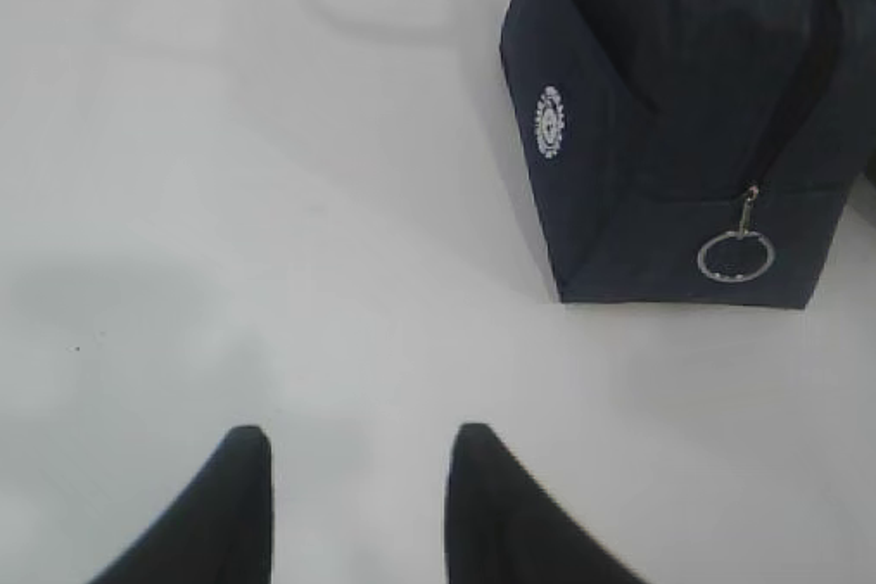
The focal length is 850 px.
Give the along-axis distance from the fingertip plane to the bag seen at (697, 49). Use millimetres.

227

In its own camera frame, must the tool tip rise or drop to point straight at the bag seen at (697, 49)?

up

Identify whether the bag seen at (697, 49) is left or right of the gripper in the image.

right

